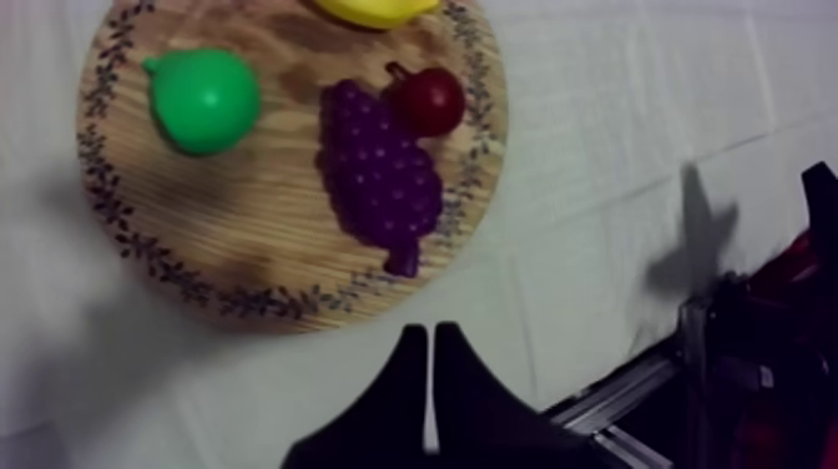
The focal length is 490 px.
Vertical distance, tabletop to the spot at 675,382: 0cm
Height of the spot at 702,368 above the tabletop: 3cm
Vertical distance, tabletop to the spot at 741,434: 8cm
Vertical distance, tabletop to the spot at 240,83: 6cm
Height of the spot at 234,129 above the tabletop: 5cm
